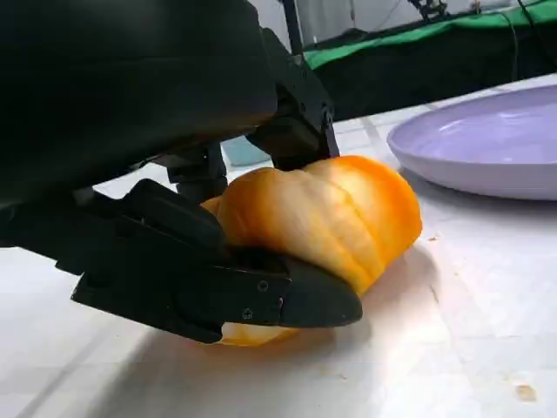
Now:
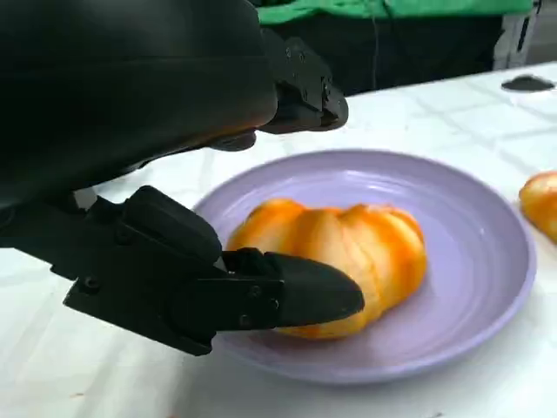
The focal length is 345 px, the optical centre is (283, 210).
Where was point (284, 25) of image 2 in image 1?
[416, 42]
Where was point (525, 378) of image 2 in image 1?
out of view
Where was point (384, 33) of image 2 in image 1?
[524, 38]
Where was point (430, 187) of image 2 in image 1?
out of view
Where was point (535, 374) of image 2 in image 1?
out of view
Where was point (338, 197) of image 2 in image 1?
[535, 124]
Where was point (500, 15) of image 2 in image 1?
out of view
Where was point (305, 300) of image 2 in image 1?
on the gripper
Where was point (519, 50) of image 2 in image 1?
out of view
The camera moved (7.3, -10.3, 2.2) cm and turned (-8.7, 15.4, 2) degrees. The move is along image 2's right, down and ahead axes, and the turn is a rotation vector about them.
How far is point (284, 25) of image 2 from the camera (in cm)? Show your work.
In image 1: (416, 42)
Lens distortion: small
Without the rotation = (416, 42) rotated by (8.7, -15.4, -2) degrees = (317, -18)
Shift in y = -18 - 25 = -43 px
Pixels from centre = -18 - 210 = -228 px
Depth = (focal length * move down - pixels from centre * move ahead) / shift = (345 * (-10.3) - (-228) * 2.2) / (-43) = (-3553.5 - (-501.6)) / (-43) = -3051.9 / (-43) = 71.0 cm
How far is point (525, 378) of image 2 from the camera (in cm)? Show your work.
In image 1: out of view, so can't triangulate
Depth by eye ≈ 14.1 cm
